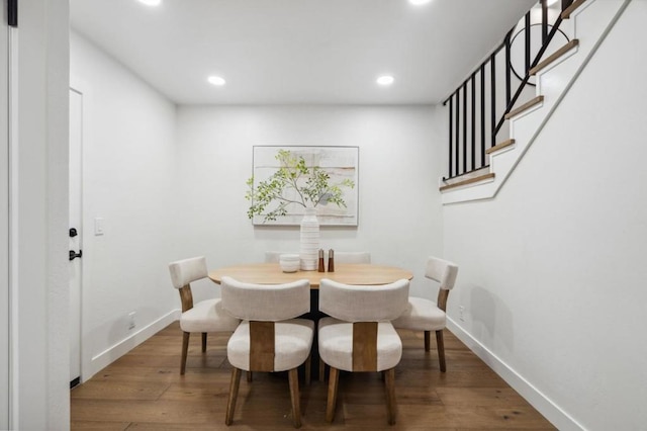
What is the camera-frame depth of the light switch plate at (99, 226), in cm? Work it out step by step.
Edges: (99, 217), (98, 236)
Real size across the line of sight ≈ 14.5 cm
Size in pixels = √((99 - 98)² + (236 - 217)²) = 19 px
Focal length ≈ 300 px
Depth = focal length × real size / size in pixels = 300 × 14.5 / 19 = 228.9 cm
